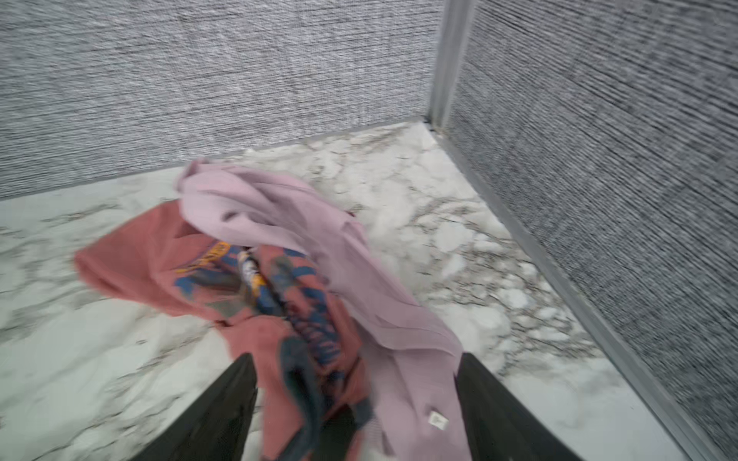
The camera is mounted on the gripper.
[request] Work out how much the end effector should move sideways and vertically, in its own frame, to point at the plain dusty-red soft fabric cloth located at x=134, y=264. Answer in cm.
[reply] It's 23.2 cm to the left and 7.2 cm down.
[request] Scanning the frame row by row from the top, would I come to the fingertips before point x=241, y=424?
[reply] Yes.
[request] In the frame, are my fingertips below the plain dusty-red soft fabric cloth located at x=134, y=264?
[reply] Yes.
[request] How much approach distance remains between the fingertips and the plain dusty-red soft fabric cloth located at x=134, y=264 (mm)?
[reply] 164 mm ahead.
